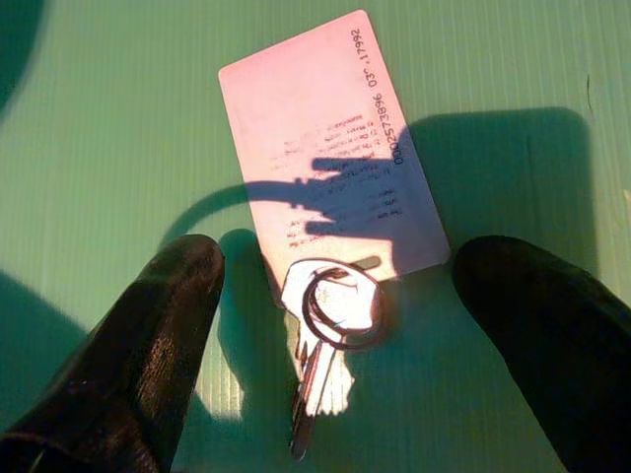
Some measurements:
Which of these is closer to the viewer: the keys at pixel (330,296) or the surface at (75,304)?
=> The keys at pixel (330,296), I think.
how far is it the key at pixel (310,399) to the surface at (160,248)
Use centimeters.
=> Looks like 6.5 cm.
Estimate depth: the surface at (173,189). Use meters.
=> Depth: 0.127 m.
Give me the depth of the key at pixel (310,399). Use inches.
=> 4.2 in.
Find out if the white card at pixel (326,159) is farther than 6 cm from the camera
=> yes
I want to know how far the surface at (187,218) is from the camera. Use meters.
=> Maybe 0.124 m.
